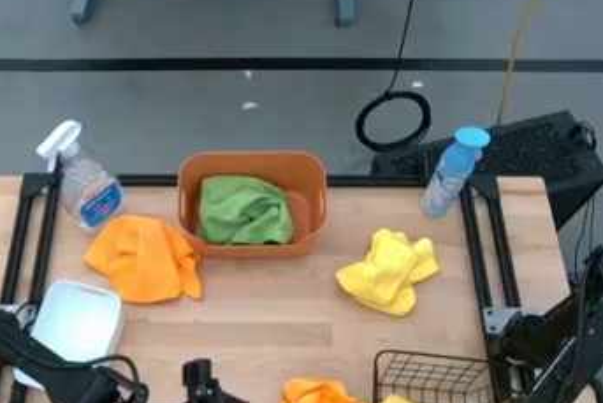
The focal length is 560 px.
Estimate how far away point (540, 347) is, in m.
0.876
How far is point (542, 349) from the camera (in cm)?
87.6
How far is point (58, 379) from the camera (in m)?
0.662
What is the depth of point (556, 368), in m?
0.630
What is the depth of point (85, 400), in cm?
66.4
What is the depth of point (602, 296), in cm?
62.7
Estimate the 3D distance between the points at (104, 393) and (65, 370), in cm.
5.3
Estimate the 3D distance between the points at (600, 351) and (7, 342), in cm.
67.0
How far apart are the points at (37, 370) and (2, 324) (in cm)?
6.7
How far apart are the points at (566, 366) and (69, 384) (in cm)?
57.1
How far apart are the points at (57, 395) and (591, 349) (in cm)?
61.0
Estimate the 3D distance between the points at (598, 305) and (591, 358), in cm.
5.9
